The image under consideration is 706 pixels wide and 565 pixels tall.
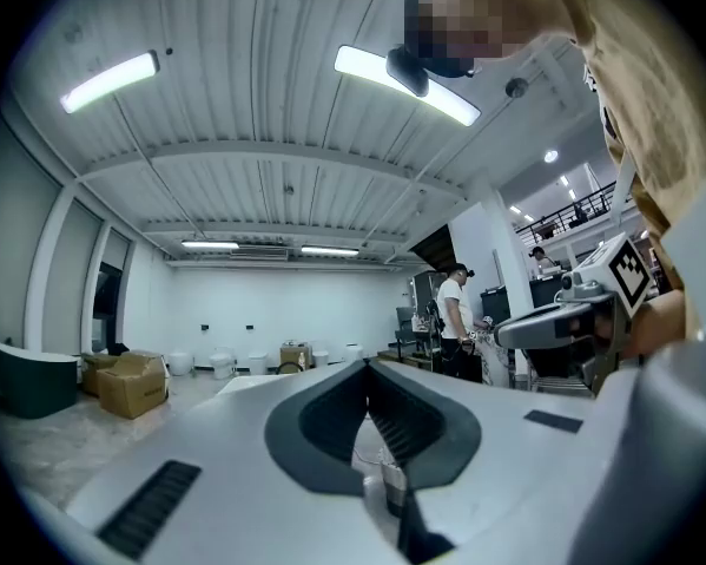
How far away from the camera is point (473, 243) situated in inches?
112.11

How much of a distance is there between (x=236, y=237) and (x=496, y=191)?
472.7 cm

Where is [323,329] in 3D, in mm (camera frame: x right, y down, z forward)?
(-762, 1215, 4499)

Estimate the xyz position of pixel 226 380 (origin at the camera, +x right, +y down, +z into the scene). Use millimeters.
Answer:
(-2586, 2002, 3003)

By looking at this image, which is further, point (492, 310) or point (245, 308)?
point (245, 308)

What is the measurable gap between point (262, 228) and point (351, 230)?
170.7cm

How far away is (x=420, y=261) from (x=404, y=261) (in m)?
0.509

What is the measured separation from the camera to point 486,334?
1.663 m

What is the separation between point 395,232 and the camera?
376.4 centimetres

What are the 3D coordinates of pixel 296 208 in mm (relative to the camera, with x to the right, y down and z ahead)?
(-934, -1207, 2723)

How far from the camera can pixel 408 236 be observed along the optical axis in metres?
3.665

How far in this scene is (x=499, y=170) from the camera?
1.648 m

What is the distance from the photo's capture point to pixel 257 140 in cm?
144.4

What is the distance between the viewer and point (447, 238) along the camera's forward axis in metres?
3.484

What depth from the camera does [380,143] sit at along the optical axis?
1.629 metres

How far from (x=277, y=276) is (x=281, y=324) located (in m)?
1.228

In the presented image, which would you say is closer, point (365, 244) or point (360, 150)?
point (360, 150)

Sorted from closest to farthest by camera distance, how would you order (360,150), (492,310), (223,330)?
(360,150)
(492,310)
(223,330)

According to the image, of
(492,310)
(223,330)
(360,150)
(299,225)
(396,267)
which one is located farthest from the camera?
(396,267)

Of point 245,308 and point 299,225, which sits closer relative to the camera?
point 299,225

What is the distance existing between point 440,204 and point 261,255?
3742 mm

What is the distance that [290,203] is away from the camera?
8.499 feet

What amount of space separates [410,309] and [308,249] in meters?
3.483
